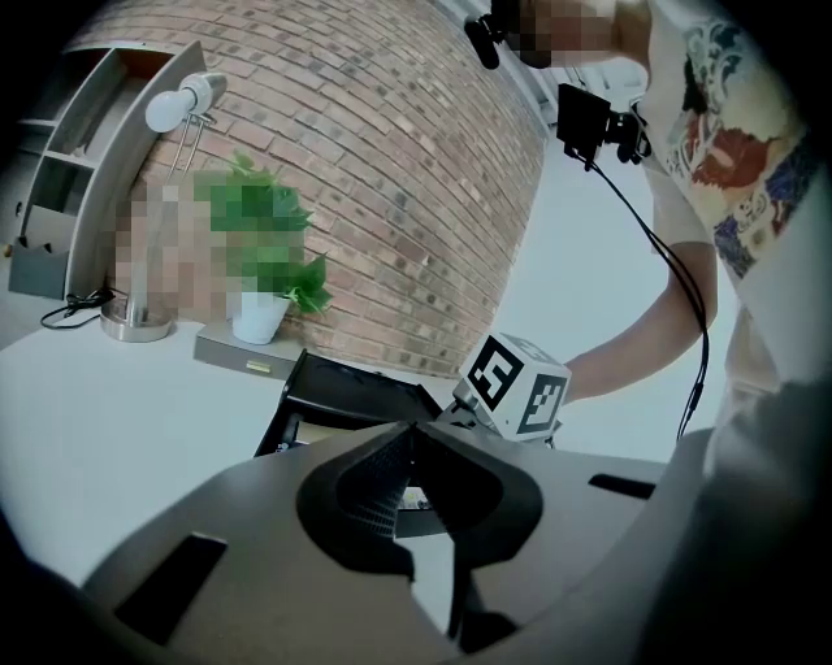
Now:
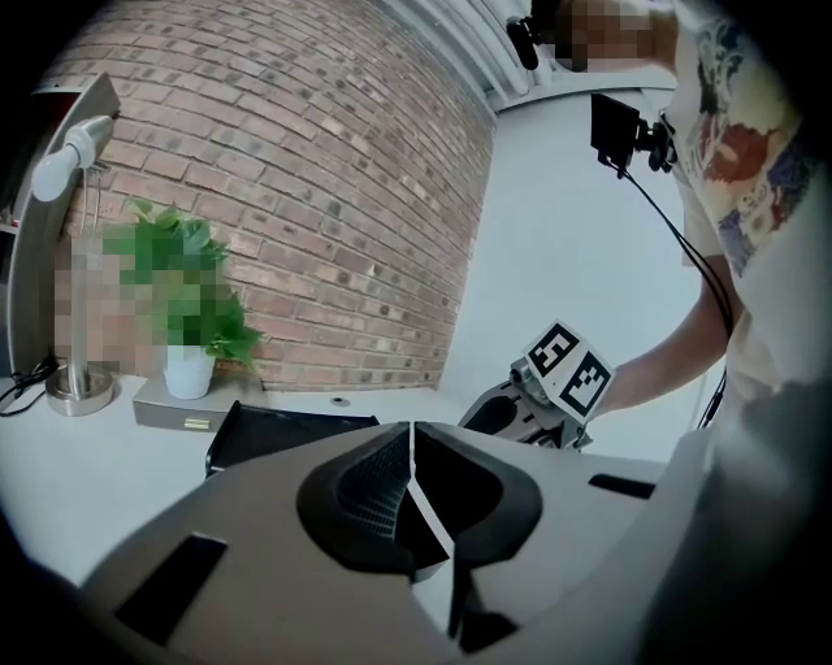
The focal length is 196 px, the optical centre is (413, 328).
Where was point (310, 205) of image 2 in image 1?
[380, 193]
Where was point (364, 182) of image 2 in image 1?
[428, 179]
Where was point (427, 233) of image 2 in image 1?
[477, 233]
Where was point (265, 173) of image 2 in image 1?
[344, 158]
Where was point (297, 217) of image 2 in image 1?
[368, 202]
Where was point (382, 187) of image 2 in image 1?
[443, 186]
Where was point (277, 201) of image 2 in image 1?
[352, 185]
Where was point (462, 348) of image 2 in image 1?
hidden
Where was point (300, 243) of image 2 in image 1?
[368, 226]
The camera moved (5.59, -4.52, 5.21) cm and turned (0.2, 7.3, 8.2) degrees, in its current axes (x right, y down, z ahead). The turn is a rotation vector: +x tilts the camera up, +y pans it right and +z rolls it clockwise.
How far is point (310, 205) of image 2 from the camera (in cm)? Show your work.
In image 1: (380, 193)
Lens distortion: too large to triangulate
Estimated depth ≈ 42.2 cm
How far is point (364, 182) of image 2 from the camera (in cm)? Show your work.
In image 1: (428, 179)
Lens distortion: too large to triangulate
Estimated depth ≈ 50.4 cm
